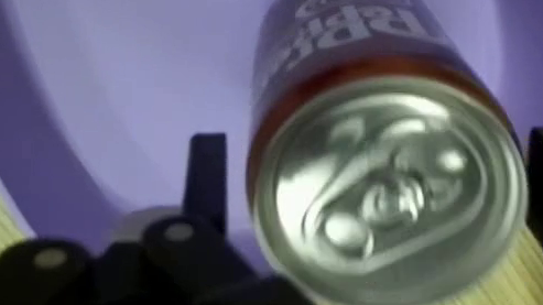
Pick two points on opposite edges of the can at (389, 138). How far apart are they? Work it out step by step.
Physical size ~ 4.9 cm
Endpoints: (251, 138), (514, 138)
Size in pixels = 514 - 251 = 263 px
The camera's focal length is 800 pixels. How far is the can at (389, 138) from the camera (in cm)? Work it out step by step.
Depth = focal length * physical size / size in pixels = 800 * 4.9 / 263 = 14.9 cm
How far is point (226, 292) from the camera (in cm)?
9.8
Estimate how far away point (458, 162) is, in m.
0.148
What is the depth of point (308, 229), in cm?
15.3
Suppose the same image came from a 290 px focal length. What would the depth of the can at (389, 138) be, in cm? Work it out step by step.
Depth = focal length * physical size / size in pixels = 290 * 4.9 / 263 = 5.4 cm
